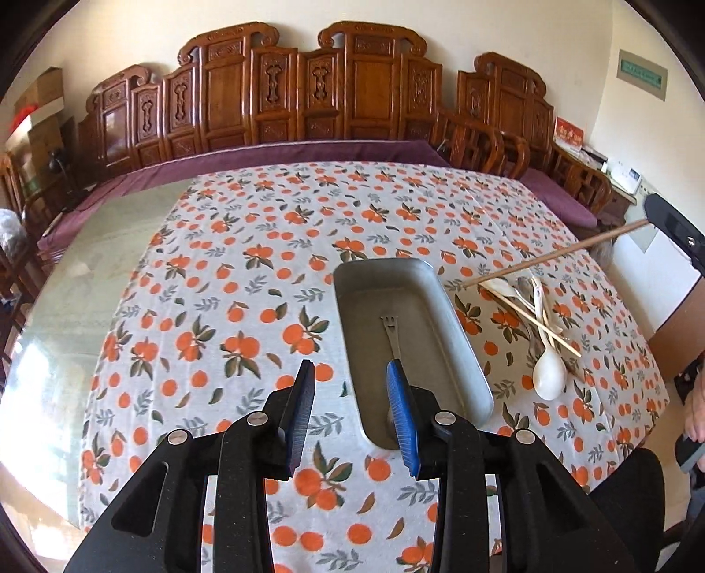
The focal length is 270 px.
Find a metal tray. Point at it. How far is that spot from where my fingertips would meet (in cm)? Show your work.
Where the fingertips would meet: pixel (351, 370), depth ≈ 13.1 cm
Metal tray: pixel (439, 361), depth ≈ 29.0 cm
Ahead = object depth − fingertip depth = 29.0 − 13.1 = 15.9 cm
Right of the fingertips ≈ 9.9 cm
Down from the fingertips ≈ 3.4 cm
Distance = √(ahead² + right² + down²) = √(15.9² + 9.9² + 3.4²) = 19.0 cm
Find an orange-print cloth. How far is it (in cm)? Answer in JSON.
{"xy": [228, 297], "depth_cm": 33.1}
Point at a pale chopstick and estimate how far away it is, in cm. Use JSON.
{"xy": [532, 319], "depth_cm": 31.2}
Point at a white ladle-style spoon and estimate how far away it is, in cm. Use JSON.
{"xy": [549, 370], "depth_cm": 25.2}
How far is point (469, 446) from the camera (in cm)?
6.3
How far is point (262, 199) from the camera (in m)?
0.49
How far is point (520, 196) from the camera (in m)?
0.62
